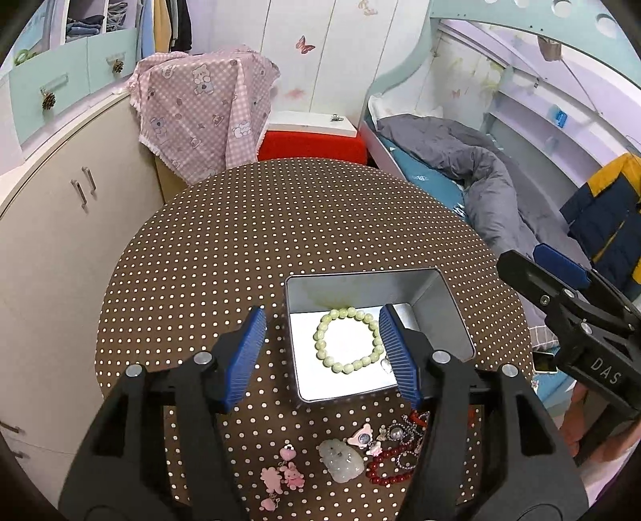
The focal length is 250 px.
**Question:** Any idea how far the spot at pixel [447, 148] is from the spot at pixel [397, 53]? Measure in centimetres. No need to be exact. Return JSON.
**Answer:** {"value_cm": 81}

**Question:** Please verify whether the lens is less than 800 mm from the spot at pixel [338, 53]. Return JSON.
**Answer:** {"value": false}

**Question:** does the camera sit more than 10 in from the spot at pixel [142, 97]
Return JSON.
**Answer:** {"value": true}

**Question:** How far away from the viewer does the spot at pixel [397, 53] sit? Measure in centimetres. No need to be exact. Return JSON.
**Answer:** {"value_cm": 124}

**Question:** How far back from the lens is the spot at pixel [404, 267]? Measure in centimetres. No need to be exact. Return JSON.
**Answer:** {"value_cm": 30}

